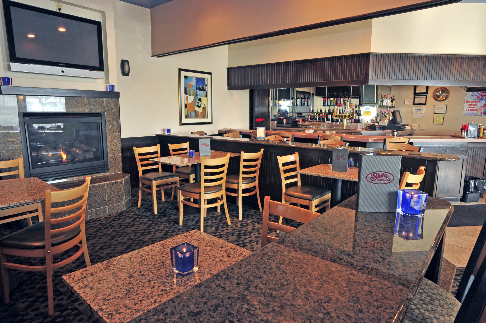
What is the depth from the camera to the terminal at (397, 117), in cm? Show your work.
Opposite edges: (396, 110), (396, 124)
True size parallel to the image plane ≈ 34.2 cm
Size in the image = 124 − 110 = 14 px
Focal length ≈ 310 px
Distance from the camera = focal length × true size ÷ size in the image = 310 × 34.2 ÷ 14 = 757.3 cm
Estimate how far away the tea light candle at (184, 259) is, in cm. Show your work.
Opposite edges: (184, 242), (184, 276)
True size parallel to the image plane ≈ 12.7 cm
Size in the image = 276 − 242 = 34 px
Distance from the camera = focal length × true size ÷ size in the image = 310 × 12.7 ÷ 34 = 115.8 cm
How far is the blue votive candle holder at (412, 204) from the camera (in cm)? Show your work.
Opposite edges: (397, 202), (426, 202)
True size parallel to the image plane ≈ 11.9 cm
Size in the image = 426 − 397 = 29 px
Distance from the camera = focal length × true size ÷ size in the image = 310 × 11.9 ÷ 29 = 127.2 cm
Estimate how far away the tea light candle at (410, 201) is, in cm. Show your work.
Opposite edges: (397, 202), (426, 202)
True size parallel to the image plane ≈ 11.8 cm
Size in the image = 426 − 397 = 29 px
Distance from the camera = focal length × true size ÷ size in the image = 310 × 11.8 ÷ 29 = 126.1 cm
